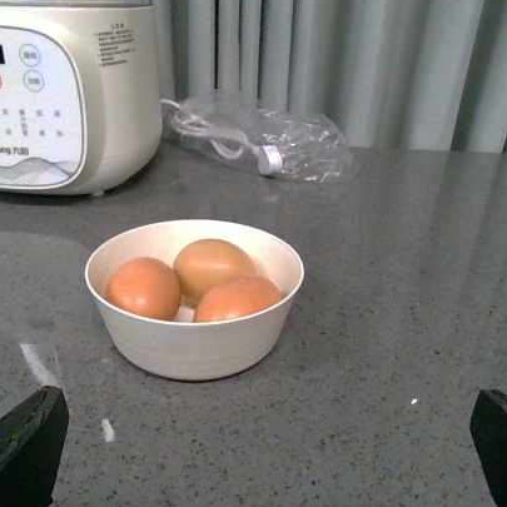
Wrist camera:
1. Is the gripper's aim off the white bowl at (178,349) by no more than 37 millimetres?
no
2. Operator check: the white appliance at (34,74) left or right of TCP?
left
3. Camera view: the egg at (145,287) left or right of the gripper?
left
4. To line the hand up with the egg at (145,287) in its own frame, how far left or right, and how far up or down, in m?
0.048 metres left, 0.063 metres down
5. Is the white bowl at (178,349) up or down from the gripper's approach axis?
down
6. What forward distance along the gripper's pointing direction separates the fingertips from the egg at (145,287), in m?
about 0.157 metres
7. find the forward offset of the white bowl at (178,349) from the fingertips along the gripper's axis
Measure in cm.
about 11.8 centimetres
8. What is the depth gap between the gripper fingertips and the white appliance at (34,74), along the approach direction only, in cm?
about 35.6 centimetres
